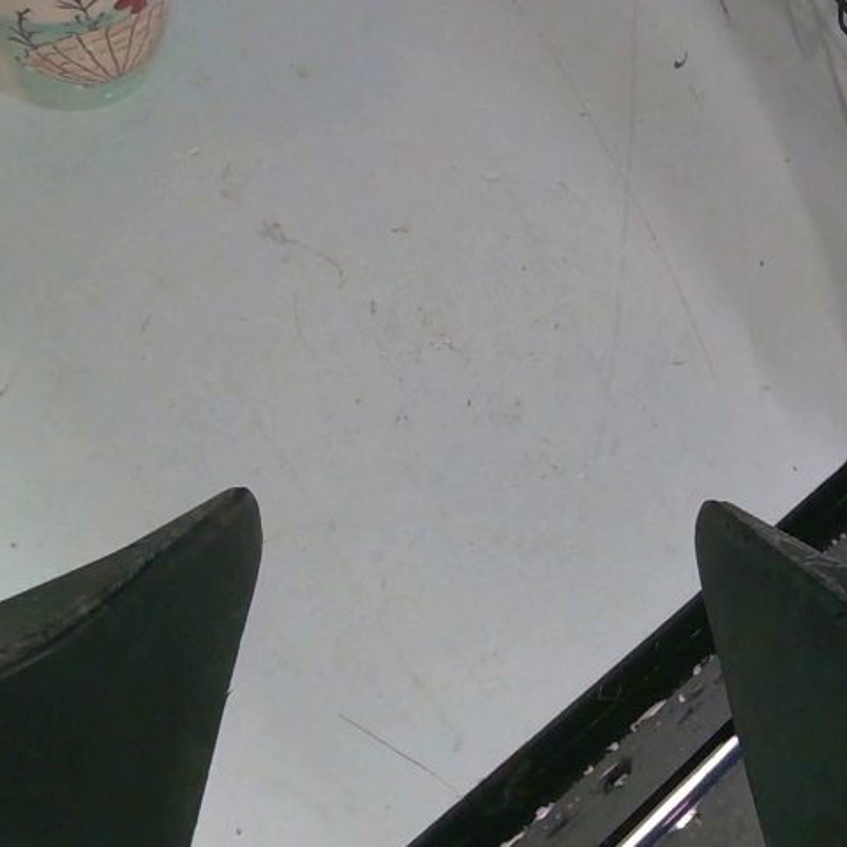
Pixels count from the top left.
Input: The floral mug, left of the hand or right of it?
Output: left
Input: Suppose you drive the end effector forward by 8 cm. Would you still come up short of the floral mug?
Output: Yep
